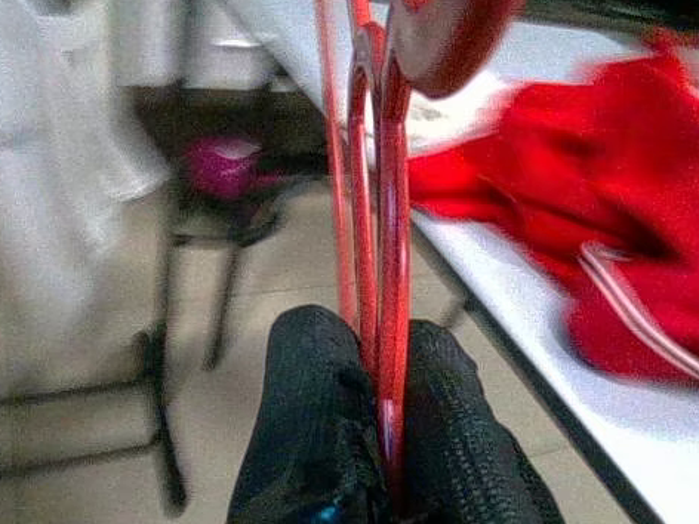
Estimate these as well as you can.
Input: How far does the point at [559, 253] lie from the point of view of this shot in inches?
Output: approx. 16.3 inches
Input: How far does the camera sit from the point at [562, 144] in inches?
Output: approx. 17.9 inches
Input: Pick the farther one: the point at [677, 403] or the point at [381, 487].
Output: the point at [677, 403]
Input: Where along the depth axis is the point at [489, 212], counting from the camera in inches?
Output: approx. 17.2 inches
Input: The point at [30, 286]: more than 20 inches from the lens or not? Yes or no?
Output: yes
